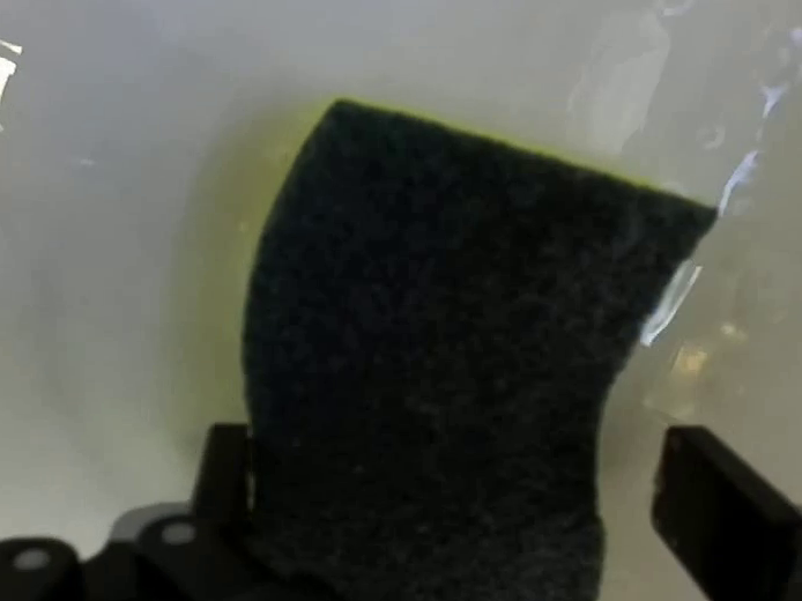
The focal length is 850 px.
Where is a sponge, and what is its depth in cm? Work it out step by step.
Pixel: (466, 264)
Opposite edges: (245, 325), (597, 435)
Size in pixels = sqrt((597 - 245)^2 + (435 - 325)^2) = 369 px
Real size: about 7.5 cm
Depth = focal length * real size / size in pixels = 850 * 7.5 / 369 = 17.3 cm
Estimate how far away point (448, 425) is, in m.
0.169
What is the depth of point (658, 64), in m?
0.159
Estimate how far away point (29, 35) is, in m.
0.151
